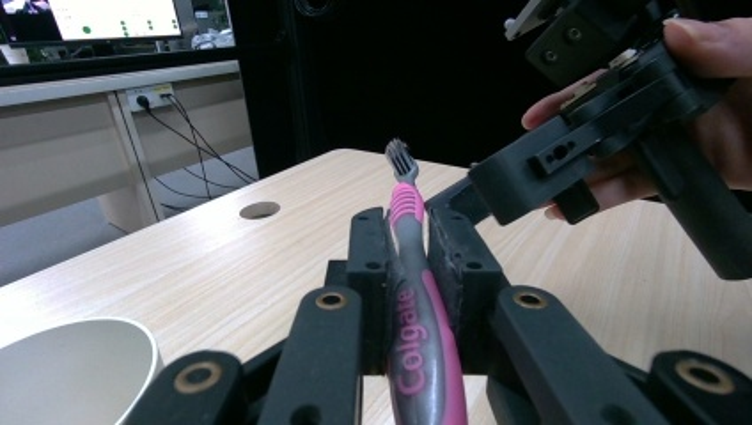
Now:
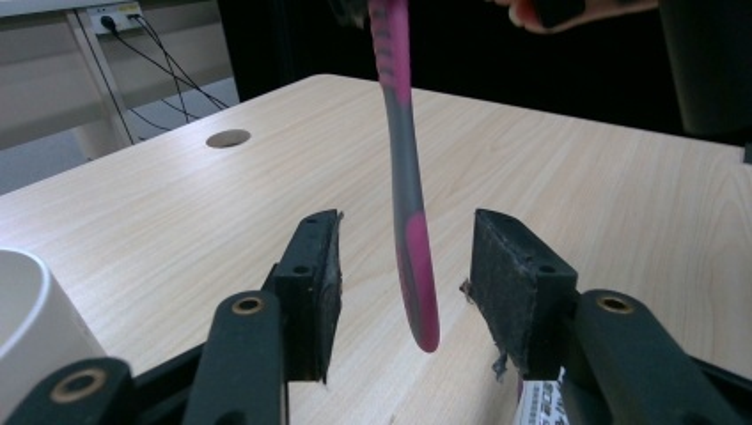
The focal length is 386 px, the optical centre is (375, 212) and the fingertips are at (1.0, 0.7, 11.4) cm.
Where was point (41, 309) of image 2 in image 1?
[154, 368]
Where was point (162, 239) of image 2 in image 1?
[206, 306]
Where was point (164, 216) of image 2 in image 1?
[206, 284]
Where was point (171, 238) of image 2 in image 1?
[214, 304]
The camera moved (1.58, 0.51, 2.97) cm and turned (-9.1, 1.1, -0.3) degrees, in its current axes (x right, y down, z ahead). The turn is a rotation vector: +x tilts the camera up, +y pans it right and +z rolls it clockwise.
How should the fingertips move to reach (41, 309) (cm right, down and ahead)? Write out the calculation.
Same point in image 1: (154, 368)
Lens distortion: small
With the camera's turn undone = (154, 368) rotated by (9.1, -1.1, 0.3) degrees = (155, 301)
Parallax in x = 155 - 41 = 114 px
Pixels from centre = 155 - 375 = -220 px
Depth = (focal length · move right - pixels from centre · move ahead) / parallax = (386 · 1.58 - (-220) · 2.97) / 114 = (609.88 - (-653.4)) / 114 = 1263.28 / 114 = 11.1 cm
Right of the camera = (x - centre x) · depth / focal length = (41 - 375) · 11.1 / 386 = -9.6 cm
Down from the camera = (y - centre y) · depth / focal length = (309 - 212) · 11.1 / 386 = 2.8 cm
Offset = (right, down, depth) - fingertips = (-9.6, 2.8, 11.1) - (1.0, 0.7, 11.4) = (-10.6, 2.1, -0.3) cm
Between the fingers? no
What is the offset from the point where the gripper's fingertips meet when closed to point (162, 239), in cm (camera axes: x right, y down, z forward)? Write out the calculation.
Same point in image 1: (206, 306)
Lens distortion: small
With the camera's turn undone = (206, 306) rotated by (9.1, -1.1, 0.3) degrees = (201, 243)
Parallax in x = 201 - 162 = 39 px
Pixels from centre = 201 - 375 = -174 px
Depth = (focal length · move right - pixels from centre · move ahead) / parallax = (386 · 1.58 - (-174) · 2.97) / 39 = (609.88 - (-516.78)) / 39 = 1126.66 / 39 = 28.9 cm
Right of the camera ≈ -16.1 cm
Down from the camera ≈ 2.1 cm
Offset = (right, down, depth) - fingertips = (-16.1, 2.1, 28.9) - (1.0, 0.7, 11.4) = (-17.1, 1.4, 17.5) cm
Between the fingers? no
